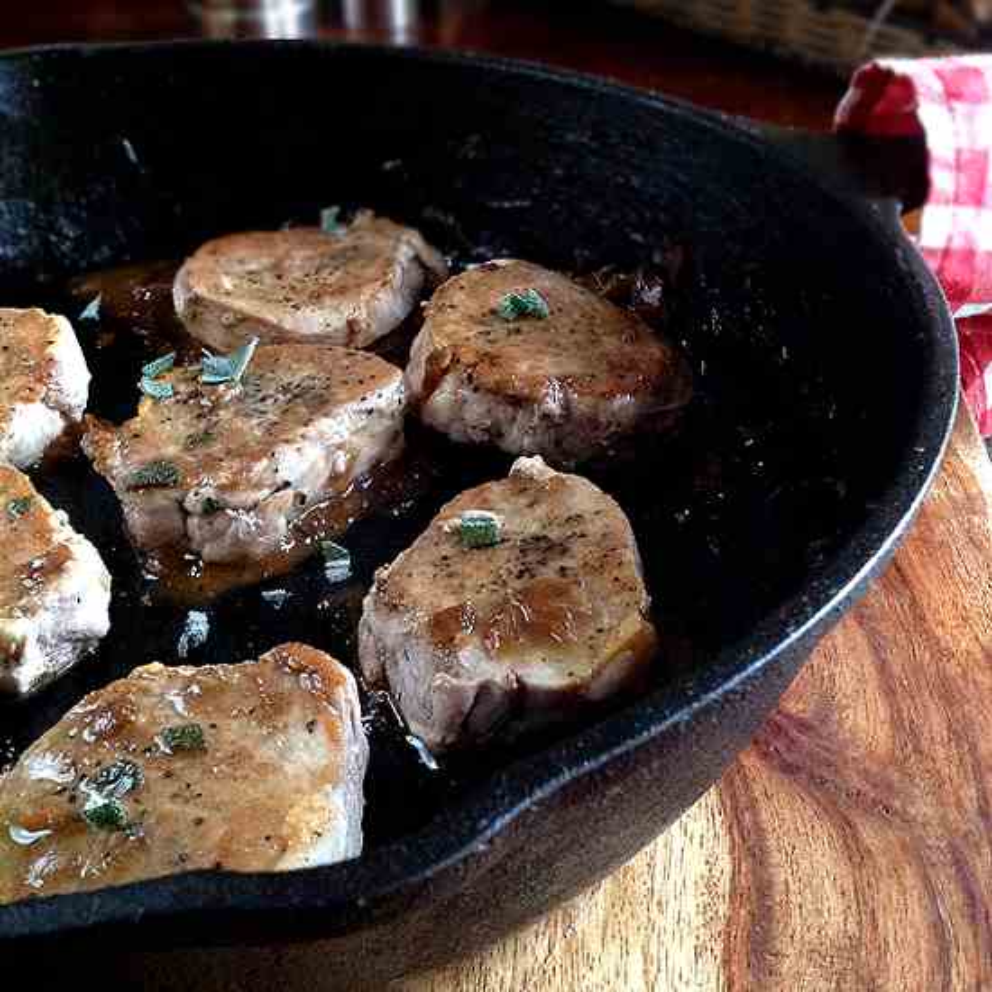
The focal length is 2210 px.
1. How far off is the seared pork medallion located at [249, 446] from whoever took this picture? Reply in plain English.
The estimated depth of the seared pork medallion located at [249, 446] from the camera is 43.2 cm.
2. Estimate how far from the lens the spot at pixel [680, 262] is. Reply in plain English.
Seen from the camera, the spot at pixel [680, 262] lies at a depth of 49.4 cm.
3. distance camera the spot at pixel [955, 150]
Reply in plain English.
The scene depth at the spot at pixel [955, 150] is 46.7 cm.
